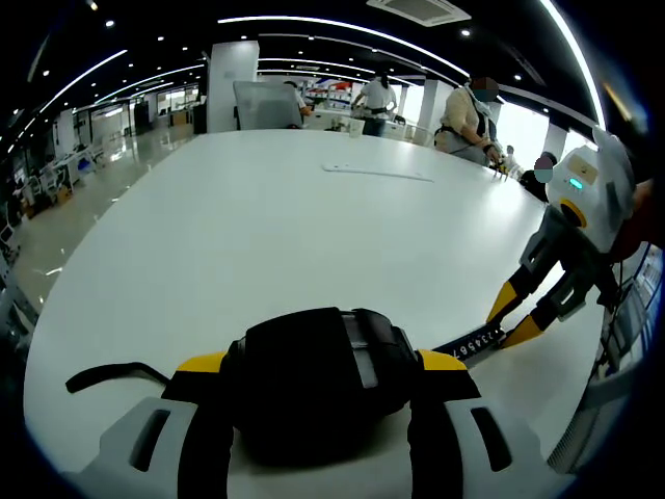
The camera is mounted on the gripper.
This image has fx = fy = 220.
Looking at this photo, what's the depth of the black tape measure case at pixel (x=313, y=373)? Answer in a sentence. The estimated depth of the black tape measure case at pixel (x=313, y=373) from the camera is 6.3 centimetres.
From the camera's point of view, which is nearer: the surface at (x=487, y=169) or the surface at (x=406, y=212)? Answer in a sentence. Out of the surface at (x=487, y=169) and the surface at (x=406, y=212), closest to the camera is the surface at (x=406, y=212).
between the surface at (x=191, y=276) and the surface at (x=464, y=141) which is further from camera
Answer in a sentence. Of the surface at (x=191, y=276) and the surface at (x=464, y=141), the one with the larger depth is the surface at (x=464, y=141).
Along the viewing direction, how far away is the surface at (x=495, y=245)? Answer in a sentence. Along the camera's viewing axis, the surface at (x=495, y=245) is 31.5 centimetres out.
